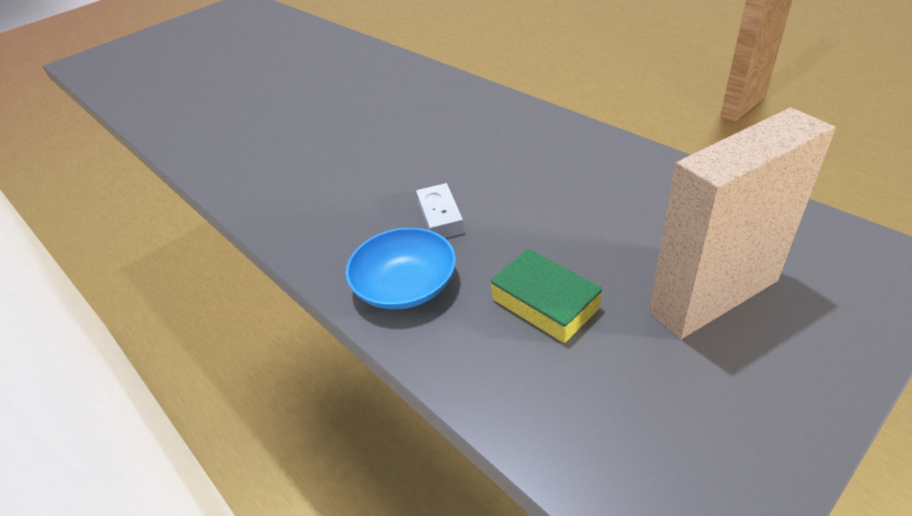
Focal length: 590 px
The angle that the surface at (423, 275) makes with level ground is 0°.
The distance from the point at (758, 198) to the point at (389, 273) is 39.3 centimetres.
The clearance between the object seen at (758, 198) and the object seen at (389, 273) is 20.9 centimetres.
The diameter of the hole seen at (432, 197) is 2.1 centimetres.
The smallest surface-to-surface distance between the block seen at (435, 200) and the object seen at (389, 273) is 1.7 centimetres.
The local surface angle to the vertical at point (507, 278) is 90°.
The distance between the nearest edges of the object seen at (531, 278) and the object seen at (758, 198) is 5.0 centimetres.
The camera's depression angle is 43°.
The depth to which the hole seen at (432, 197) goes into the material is 0.4 centimetres.
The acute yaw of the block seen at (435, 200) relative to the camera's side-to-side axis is 75°.
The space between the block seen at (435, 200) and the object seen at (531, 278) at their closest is 10.2 centimetres.
